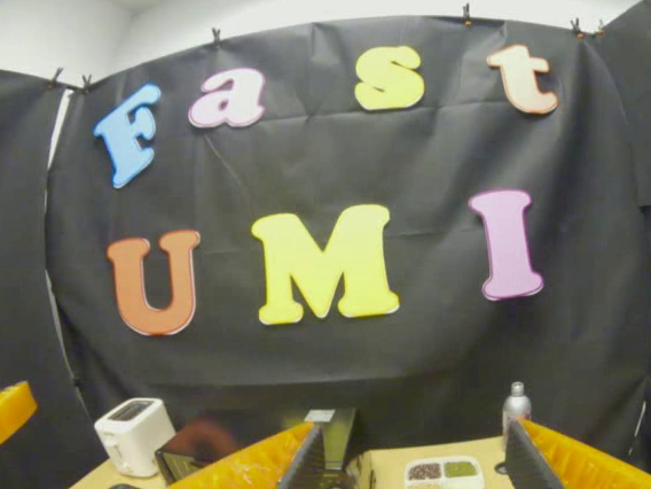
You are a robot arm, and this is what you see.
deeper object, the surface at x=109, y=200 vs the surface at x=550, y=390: The surface at x=109, y=200
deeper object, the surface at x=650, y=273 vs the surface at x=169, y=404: The surface at x=169, y=404
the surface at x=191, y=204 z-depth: 36.0 in
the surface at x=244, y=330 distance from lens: 34.9 in
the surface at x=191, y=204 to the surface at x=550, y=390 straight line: 41.8 in
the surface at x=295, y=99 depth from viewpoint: 38.1 in
